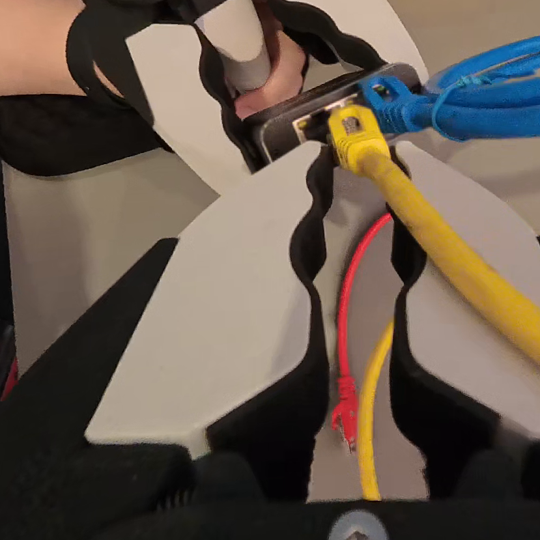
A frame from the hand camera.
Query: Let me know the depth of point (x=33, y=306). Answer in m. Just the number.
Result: 0.371
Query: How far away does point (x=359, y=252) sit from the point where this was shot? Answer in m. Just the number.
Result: 0.317
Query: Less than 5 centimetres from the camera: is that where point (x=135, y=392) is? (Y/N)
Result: N
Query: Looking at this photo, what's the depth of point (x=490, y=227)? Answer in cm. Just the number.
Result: 9.2
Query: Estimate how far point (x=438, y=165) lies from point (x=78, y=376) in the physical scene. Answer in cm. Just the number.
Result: 7.8
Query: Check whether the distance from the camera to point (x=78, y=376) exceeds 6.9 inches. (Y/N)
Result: N
